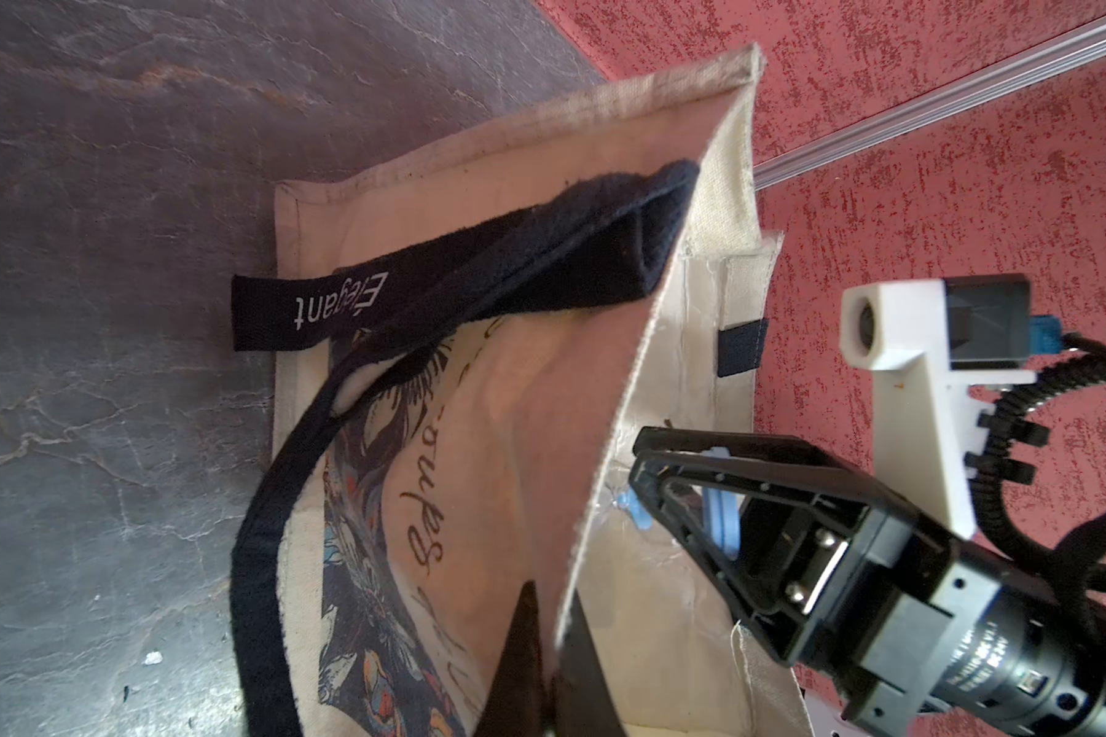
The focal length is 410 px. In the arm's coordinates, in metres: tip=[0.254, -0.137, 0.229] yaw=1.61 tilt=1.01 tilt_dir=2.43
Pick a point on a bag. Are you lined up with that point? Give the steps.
Bag: pixel (435, 421)
Where the gripper would land if lowered vertically: (276, 513)
Gap right in the image ≈ -0.003 m
Gap up in the image ≈ 0.041 m
Image right, in the arm's axes = (cos(yaw), sin(yaw)) = (cos(1.61), sin(1.61)) = (-0.039, 0.999)
Image up, in the arm's axes = (-sin(yaw), cos(yaw)) = (-0.999, -0.039)
Move = gap right · image right + gap up · image up = -0.003 · (-0.039, 0.999) + 0.041 · (-0.999, -0.039) = (-0.041, -0.005) m
Goal = tip + move = (0.254, -0.137) + (-0.041, -0.005) = (0.213, -0.142) m
Distance to move = √((-0.041)² + (-0.005)²) = 0.041 m
Lined up (within 0.02 m)? 0.041 ≥ 0.02, so no
